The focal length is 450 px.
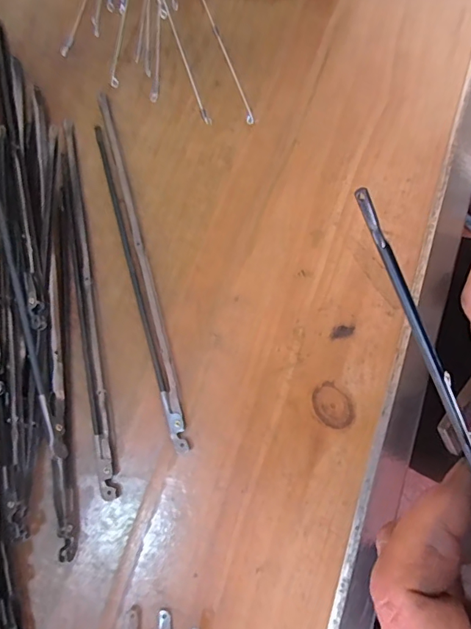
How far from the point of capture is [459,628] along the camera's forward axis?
0.379ft

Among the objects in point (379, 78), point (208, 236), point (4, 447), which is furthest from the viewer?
point (379, 78)

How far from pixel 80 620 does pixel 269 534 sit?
0.08 m

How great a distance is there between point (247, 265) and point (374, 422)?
0.09m

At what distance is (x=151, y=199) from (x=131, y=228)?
0.061 feet

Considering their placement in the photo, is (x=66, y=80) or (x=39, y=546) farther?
(x=66, y=80)

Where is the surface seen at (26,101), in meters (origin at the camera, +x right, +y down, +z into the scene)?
(-0.113, -0.115, 0.245)

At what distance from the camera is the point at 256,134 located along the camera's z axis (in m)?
0.24

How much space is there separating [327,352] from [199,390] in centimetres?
6.1

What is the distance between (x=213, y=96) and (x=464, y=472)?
215 mm

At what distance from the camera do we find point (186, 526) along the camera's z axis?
0.19 metres

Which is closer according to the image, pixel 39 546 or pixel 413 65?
pixel 39 546

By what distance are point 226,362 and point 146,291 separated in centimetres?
5.1

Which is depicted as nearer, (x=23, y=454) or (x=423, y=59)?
(x=23, y=454)

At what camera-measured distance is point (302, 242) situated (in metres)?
0.22

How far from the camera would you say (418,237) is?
223 mm

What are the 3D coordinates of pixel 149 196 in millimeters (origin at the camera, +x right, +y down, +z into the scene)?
(-44, -60, 231)

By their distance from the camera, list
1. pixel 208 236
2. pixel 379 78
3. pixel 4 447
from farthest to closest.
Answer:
pixel 379 78, pixel 208 236, pixel 4 447

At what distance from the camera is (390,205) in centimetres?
22.9

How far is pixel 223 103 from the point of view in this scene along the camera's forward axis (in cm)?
24.5

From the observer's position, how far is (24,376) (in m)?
0.20

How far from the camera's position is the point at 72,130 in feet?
0.79

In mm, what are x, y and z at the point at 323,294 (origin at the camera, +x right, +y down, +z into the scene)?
(42, -9, 217)
